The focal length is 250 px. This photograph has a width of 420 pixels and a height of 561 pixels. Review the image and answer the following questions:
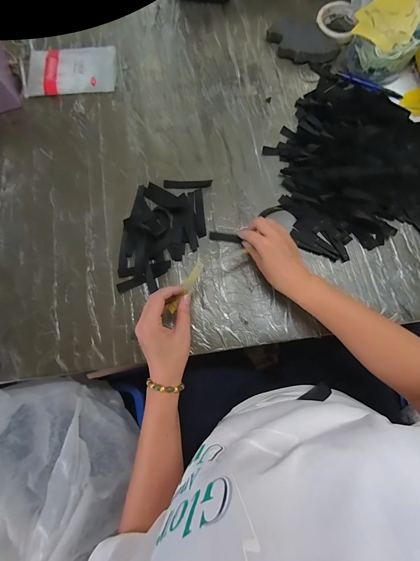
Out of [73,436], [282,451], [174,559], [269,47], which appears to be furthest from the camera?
[269,47]

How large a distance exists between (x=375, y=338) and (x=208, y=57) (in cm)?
64.0

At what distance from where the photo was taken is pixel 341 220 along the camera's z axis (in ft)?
1.438

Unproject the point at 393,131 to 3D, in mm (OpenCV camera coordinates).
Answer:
(334, -271, 463)

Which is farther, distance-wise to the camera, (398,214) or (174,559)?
(398,214)

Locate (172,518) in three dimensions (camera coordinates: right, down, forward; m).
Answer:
(-0.030, 0.193, 0.207)

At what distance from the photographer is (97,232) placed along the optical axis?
18.17 inches

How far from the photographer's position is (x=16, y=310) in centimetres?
42.7

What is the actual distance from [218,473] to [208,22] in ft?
2.717

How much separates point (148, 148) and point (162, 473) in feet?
1.757

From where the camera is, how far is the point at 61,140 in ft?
1.649

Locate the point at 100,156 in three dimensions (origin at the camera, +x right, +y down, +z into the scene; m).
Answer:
(-0.213, -0.241, 0.494)

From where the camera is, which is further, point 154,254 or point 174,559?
point 154,254

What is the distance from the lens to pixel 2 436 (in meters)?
0.404

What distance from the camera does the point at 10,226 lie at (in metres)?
0.465

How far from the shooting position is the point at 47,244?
1.498 ft

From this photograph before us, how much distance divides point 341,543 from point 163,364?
22.7cm

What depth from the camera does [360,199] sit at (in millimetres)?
431

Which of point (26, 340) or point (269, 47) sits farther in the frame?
point (269, 47)

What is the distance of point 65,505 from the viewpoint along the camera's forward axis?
1.156 feet

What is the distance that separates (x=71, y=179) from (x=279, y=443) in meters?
0.535

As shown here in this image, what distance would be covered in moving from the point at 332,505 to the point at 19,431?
46.8 cm

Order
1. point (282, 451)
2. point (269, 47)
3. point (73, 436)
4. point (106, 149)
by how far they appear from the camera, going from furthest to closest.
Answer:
point (269, 47) > point (106, 149) > point (73, 436) > point (282, 451)
